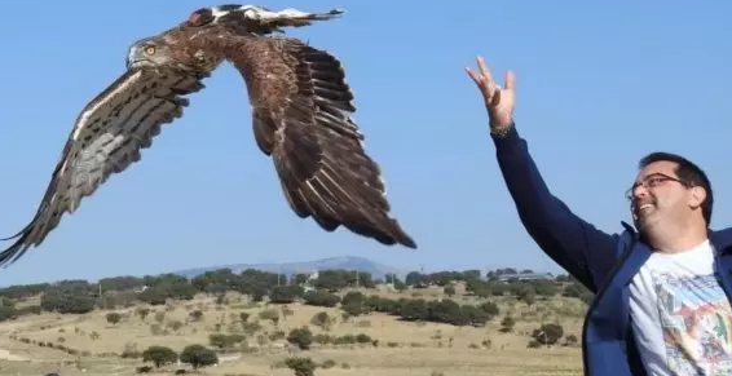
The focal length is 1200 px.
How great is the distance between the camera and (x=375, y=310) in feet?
238

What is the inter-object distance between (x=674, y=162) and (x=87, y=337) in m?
63.5

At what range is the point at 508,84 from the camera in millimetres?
4371

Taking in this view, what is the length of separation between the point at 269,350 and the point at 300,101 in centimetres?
5278

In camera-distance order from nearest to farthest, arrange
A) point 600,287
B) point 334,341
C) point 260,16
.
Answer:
point 600,287
point 260,16
point 334,341

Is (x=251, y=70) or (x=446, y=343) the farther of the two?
(x=446, y=343)

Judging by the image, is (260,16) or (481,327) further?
(481,327)

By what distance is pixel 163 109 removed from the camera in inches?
222

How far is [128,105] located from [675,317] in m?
2.88

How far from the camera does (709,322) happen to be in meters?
3.80

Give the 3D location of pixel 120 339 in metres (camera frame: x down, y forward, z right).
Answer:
(8.07, 63.82, -13.08)

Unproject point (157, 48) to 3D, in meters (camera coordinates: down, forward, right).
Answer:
(-0.58, 4.96, -0.87)

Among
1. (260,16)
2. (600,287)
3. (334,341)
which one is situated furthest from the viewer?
(334,341)

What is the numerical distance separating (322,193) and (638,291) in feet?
3.58

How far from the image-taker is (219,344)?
58.5 m

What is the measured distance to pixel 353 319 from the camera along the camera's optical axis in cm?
6984

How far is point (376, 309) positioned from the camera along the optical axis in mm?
72342

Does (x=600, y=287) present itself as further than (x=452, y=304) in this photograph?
No

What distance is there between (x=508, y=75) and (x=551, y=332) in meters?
56.2

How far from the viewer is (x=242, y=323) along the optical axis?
6820 centimetres

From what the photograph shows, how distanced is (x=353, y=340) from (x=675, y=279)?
58.2 meters

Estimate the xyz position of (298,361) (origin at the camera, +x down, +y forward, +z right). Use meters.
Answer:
(6.71, 46.33, -2.63)

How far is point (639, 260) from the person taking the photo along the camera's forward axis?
3.98 metres
